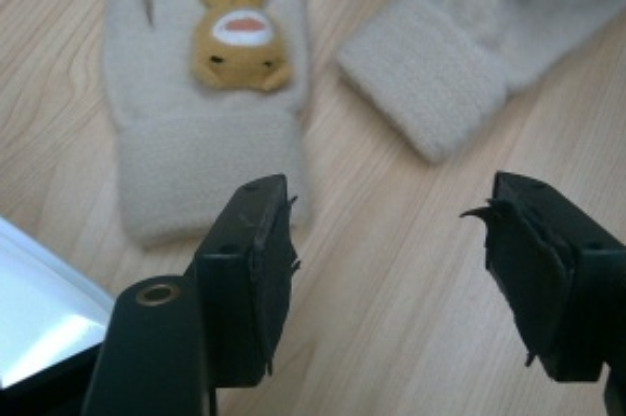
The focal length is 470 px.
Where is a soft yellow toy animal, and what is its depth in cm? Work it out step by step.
Location: (238, 50)
Endpoints: (197, 25), (277, 25)
Size in pixels = 277 − 197 = 80 px
Actual size ≈ 3.5 cm
Distance = focal length × actual size / size in pixels = 470 × 3.5 / 80 = 20.6 cm
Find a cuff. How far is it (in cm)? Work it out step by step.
Location: (419, 67)
Endpoints: (371, 19), (478, 126)
Size in pixels = √((478 − 371)² + (126 − 19)²) = 151 px
Actual size ≈ 7.2 cm
Distance = focal length × actual size / size in pixels = 470 × 7.2 / 151 = 22.4 cm
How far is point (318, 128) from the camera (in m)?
0.218
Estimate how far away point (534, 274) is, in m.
0.086
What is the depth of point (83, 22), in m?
0.223
